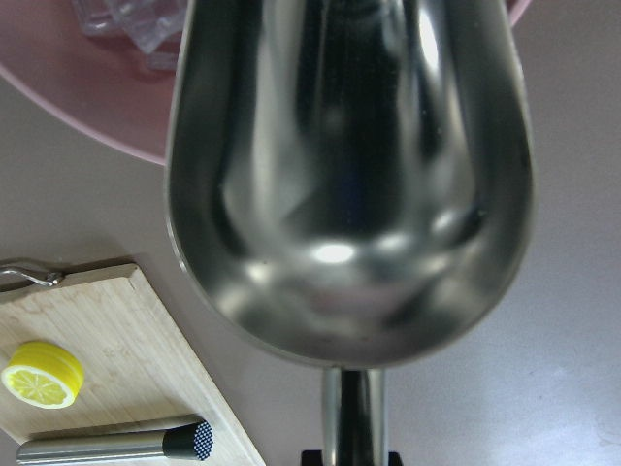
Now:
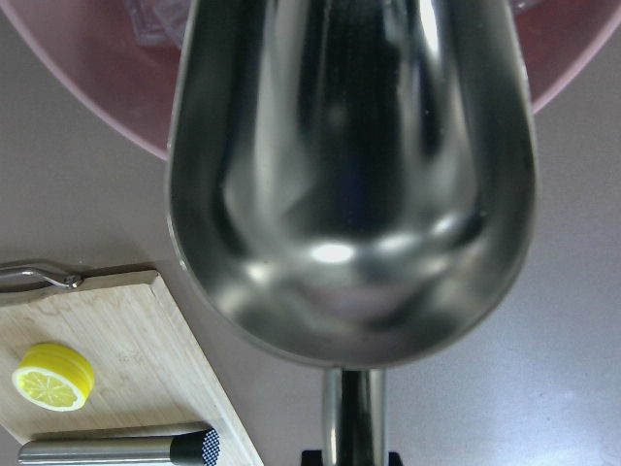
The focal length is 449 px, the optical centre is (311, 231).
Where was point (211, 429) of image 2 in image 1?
[202, 421]
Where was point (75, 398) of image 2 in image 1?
[64, 395]
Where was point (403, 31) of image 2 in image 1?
moved
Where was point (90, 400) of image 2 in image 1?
[82, 397]
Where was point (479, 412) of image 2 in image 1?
[470, 393]
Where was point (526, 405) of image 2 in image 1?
[517, 384]
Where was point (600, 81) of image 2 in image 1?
[562, 45]
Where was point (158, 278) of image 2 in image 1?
[137, 271]
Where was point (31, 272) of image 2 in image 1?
[13, 271]
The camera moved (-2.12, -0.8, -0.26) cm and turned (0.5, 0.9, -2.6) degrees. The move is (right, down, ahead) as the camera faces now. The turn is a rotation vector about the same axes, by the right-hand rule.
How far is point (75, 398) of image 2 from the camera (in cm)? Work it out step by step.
Match in image 1: (64, 395)
Lens distortion: small
With the camera's turn undone = (64, 395) rotated by (-0.5, -0.9, 2.6) degrees = (47, 389)
Disparity in x = 47 − 75 = -28 px
Pixels from centre = 47 − 311 = -264 px
Depth = (focal length × move right − pixels from centre × move ahead) / disparity = (449 × (-2.12) − (-264) × (-0.26)) / (-28) = (-951.88 − 68.64) / (-28) = -1020.52 / (-28) = 36.4 cm
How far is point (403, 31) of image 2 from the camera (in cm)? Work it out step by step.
Match in image 1: it moved, so can't triangulate
Estimated depth ≈ 12.3 cm
